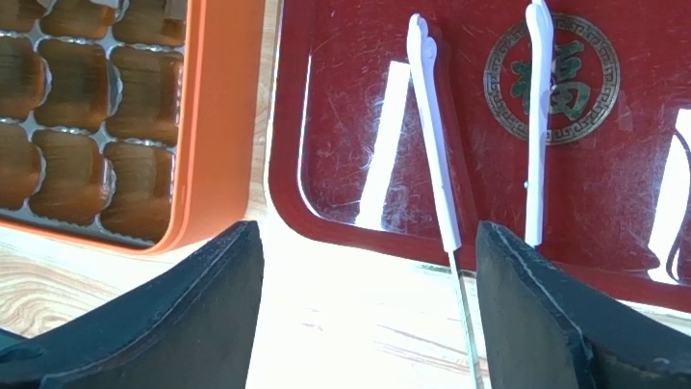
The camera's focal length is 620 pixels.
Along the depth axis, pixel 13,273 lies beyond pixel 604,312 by two hundred ninety-four millimetres.
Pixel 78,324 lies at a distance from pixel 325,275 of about two hundred twenty-two millimetres.
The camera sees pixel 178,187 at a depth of two hundred sixty-nine millimetres.
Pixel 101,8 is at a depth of three hundred millimetres.
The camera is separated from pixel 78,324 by eighty-nine millimetres.
